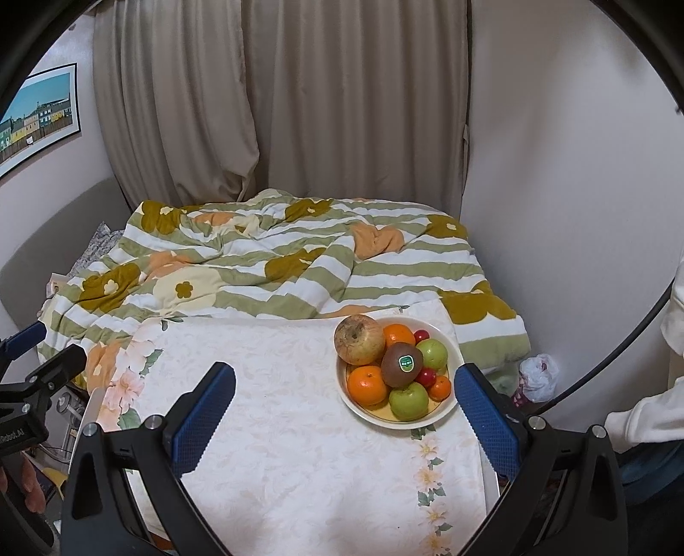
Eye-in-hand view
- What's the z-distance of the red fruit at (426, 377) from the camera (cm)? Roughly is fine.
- 33 cm
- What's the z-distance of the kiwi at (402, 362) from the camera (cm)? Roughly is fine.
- 32 cm
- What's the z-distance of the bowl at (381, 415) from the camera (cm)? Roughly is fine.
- 33 cm
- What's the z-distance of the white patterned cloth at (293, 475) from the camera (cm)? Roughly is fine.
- 27 cm
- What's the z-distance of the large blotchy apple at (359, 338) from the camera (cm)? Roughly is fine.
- 35 cm
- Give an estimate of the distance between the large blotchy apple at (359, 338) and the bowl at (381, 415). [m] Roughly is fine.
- 0.11 m
